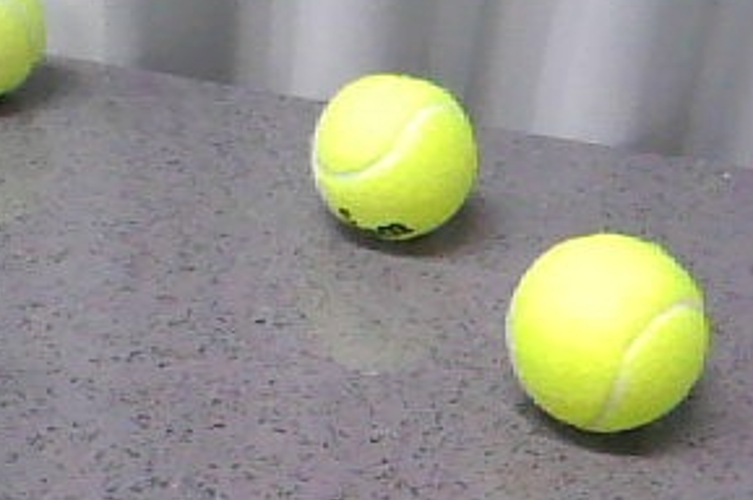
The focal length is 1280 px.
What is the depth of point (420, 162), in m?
0.500
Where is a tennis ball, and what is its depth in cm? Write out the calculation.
Pixel: (608, 326)
Edges: (506, 333), (707, 333)
Span in pixels = 707 - 506 = 201 px
True span ≈ 6.5 cm
Distance from the camera = focal length · true span / span in pixels = 1280 · 6.5 / 201 = 41.4 cm
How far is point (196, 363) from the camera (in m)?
0.440
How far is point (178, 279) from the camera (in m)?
0.483
